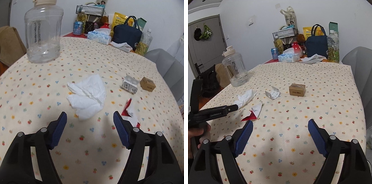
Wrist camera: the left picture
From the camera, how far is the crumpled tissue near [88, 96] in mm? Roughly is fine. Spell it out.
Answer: one hundred sixty-one millimetres
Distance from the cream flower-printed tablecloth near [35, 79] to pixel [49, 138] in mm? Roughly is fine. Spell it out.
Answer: one hundred sixty-two millimetres
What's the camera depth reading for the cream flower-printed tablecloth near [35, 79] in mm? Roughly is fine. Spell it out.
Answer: one hundred seventy-four millimetres
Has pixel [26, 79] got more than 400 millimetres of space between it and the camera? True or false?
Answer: false
